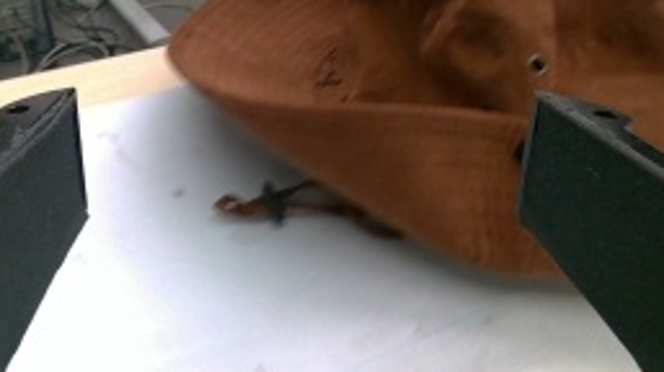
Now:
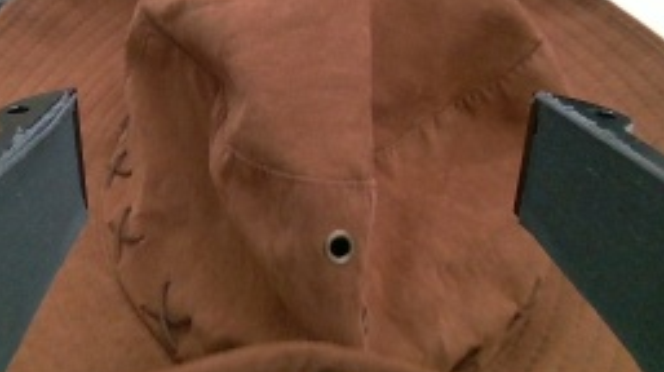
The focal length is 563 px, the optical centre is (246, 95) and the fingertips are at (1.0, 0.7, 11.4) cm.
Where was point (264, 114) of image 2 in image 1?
out of view
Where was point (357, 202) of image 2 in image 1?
[548, 43]
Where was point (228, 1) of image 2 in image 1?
out of view
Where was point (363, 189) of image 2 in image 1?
[551, 37]
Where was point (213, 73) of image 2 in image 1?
out of view
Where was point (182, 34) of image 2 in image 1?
out of view
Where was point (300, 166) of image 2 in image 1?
[511, 19]
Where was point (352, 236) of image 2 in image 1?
[546, 59]
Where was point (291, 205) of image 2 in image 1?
[505, 41]
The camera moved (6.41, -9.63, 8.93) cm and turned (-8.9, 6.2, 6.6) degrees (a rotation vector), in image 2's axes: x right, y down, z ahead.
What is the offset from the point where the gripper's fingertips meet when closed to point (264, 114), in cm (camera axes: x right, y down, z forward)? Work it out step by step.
Match in image 1: out of view, so can't triangulate
Depth by eye ≈ 15.0 cm
Right of the camera = (x - centre x) × depth / focal length = (264 - 246) × 15.0 / 563 = 0.5 cm
Down from the camera = (y - centre y) × depth / focal length = (114 - 95) × 15.0 / 563 = 0.5 cm
Offset = (right, down, depth) - fingertips = (0.5, 0.5, 15.0) - (1.0, 0.7, 11.4) = (-0.5, -0.2, 3.6) cm
Between the fingers? no
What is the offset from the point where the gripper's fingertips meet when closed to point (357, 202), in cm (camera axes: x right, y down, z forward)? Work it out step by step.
Match in image 1: (548, 43)
Lens distortion: small
Without the rotation = (548, 43) rotated by (8.9, -6.2, -6.6) degrees = (469, -73)
Parallax in y = -73 - 202 = -275 px
Pixels from centre = -73 - 95 = -168 px
Depth = (focal length × move down - pixels from centre × move ahead) / parallax = (563 × (-9.63) - (-168) × 8.93) / (-275) = (-5421.69 - (-1500.24)) / (-275) = -3921.45 / (-275) = 14.3 cm
Right of the camera = (x - centre x) × depth / focal length = (357 - 246) × 14.3 / 563 = 2.8 cm
Down from the camera = (y - centre y) × depth / focal length = (202 - 95) × 14.3 / 563 = 2.7 cm
Offset = (right, down, depth) - fingertips = (2.8, 2.7, 14.3) - (1.0, 0.7, 11.4) = (1.8, 2.0, 2.9) cm
Between the fingers? no
